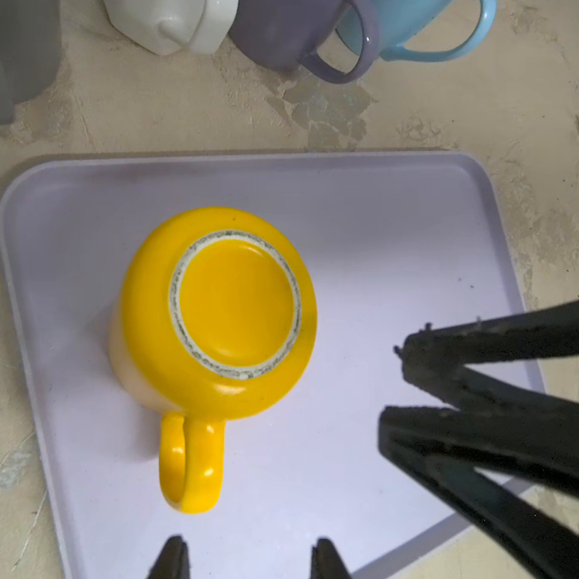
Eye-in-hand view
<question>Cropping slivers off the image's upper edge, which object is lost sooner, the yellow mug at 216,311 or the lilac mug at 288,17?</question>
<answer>the lilac mug</answer>
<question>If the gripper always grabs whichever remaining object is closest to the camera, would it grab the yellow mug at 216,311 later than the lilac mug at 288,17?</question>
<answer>no</answer>
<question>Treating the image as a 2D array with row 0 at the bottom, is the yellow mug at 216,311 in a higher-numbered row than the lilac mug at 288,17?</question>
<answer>no</answer>
